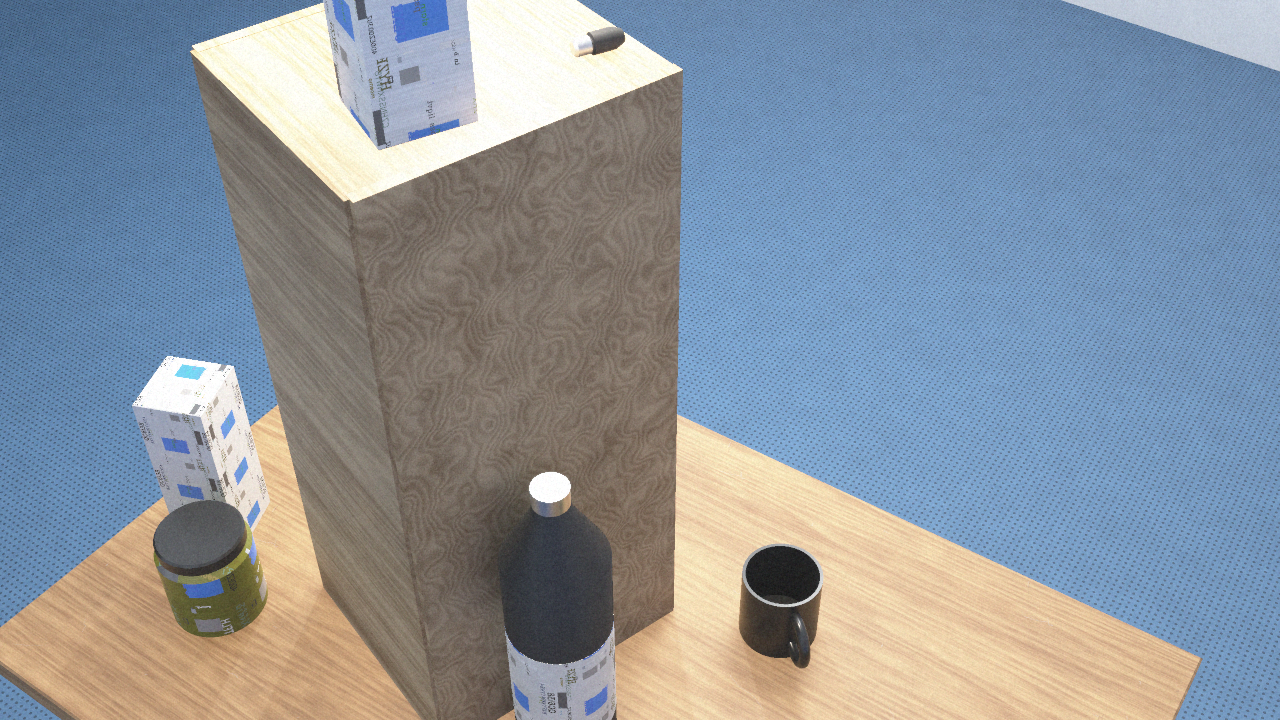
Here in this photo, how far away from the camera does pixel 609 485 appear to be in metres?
1.15

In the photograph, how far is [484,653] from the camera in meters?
1.17

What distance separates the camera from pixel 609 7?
11.443 ft

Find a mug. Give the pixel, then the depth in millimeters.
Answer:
(780,585), 1324 millimeters

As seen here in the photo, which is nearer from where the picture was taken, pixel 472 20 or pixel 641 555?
pixel 472 20

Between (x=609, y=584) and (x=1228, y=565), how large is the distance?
1437 mm

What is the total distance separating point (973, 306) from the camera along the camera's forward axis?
8.611 feet

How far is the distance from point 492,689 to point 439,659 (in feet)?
0.30

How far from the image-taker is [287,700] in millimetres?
1254

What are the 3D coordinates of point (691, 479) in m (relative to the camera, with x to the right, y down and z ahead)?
(0.053, 0.124, 1.451)

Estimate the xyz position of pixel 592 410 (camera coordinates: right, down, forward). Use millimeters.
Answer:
(-37, 39, 1078)

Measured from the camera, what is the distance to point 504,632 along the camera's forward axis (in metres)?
1.17

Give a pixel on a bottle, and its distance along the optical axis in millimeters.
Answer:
[558, 609], 1049 millimeters

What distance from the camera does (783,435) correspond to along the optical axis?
2376mm

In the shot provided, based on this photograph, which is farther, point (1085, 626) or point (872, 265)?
point (872, 265)

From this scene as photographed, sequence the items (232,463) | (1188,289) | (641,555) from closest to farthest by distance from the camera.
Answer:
(641,555), (232,463), (1188,289)

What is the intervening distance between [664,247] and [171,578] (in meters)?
0.56

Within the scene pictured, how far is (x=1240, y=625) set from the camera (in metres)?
2.08

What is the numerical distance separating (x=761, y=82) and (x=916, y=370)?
39.44 inches
